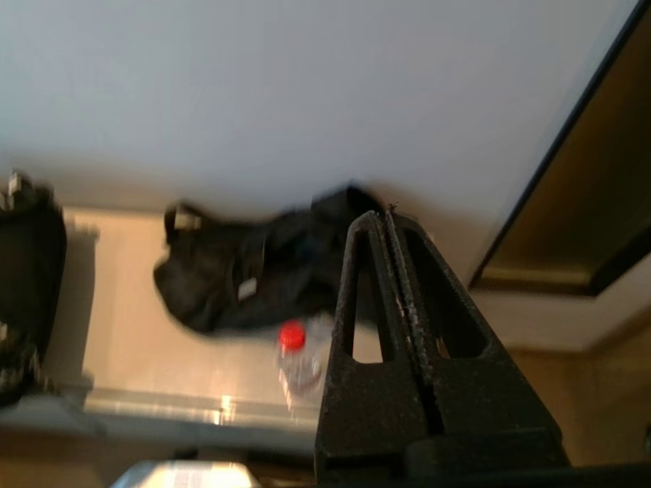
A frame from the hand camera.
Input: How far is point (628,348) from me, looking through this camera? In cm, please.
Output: Roughly 161.0 cm
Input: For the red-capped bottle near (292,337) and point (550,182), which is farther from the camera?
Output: Point (550,182)
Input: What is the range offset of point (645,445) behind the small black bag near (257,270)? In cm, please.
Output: Roughly 75.6 cm
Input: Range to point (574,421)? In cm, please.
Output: Roughly 148.9 cm
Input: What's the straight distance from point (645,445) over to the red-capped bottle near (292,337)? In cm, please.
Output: Roughly 156.2 cm
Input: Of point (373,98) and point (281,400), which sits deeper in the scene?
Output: Point (281,400)
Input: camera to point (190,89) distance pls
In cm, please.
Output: Roughly 59.2 cm
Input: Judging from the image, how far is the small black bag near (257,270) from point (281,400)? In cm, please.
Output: Roughly 20.3 cm
